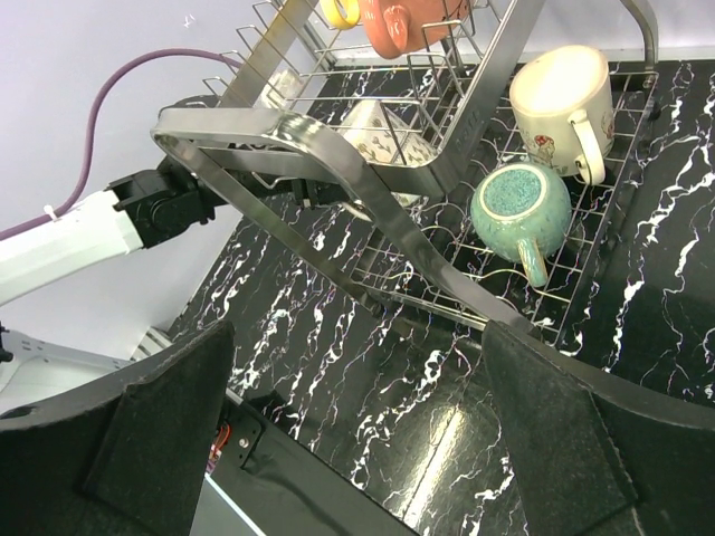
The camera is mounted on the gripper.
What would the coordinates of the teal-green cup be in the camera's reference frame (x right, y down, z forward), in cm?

(16.6, -6.7, 45.9)

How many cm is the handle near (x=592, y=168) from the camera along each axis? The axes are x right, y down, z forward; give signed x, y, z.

(24.6, -11.2, 46.3)

